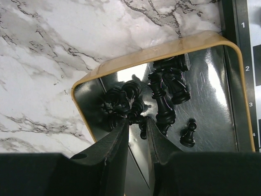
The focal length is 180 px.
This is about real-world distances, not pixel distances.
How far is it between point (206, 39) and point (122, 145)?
86mm

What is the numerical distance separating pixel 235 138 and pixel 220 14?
0.388 feet

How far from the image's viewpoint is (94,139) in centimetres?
14.7

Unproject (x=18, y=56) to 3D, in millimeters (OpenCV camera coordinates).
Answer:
(-114, -43, 190)

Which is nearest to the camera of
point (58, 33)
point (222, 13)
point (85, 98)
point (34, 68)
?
point (222, 13)

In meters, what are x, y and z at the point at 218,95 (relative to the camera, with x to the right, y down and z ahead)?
(0.080, -0.002, 0.154)

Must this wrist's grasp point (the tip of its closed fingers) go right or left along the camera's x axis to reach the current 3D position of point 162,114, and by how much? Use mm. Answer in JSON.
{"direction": "right", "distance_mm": 24}

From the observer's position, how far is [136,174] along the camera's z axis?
220 mm

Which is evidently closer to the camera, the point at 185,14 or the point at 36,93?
the point at 185,14

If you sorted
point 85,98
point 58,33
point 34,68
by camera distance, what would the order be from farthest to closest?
point 34,68 > point 58,33 > point 85,98

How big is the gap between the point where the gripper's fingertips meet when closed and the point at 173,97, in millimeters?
39

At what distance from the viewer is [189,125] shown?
171 mm

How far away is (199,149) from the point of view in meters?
0.18

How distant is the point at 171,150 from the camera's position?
0.263 feet

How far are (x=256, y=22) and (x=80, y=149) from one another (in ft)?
0.74

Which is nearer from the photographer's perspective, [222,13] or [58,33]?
[222,13]

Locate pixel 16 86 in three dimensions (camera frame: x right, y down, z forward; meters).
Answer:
(-0.128, -0.013, 0.209)

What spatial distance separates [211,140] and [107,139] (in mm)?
125

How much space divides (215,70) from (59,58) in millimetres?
146

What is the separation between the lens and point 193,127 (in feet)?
0.56

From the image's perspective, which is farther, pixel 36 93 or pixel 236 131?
pixel 36 93

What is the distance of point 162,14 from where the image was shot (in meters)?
0.14

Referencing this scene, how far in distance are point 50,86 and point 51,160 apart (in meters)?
0.18

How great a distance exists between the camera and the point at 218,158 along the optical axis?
3.2 centimetres

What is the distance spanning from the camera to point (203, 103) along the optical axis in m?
0.16

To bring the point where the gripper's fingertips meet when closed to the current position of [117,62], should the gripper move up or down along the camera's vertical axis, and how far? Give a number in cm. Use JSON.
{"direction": "up", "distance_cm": 4.7}

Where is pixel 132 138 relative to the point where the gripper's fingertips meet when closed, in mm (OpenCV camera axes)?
(-4, 25, 48)
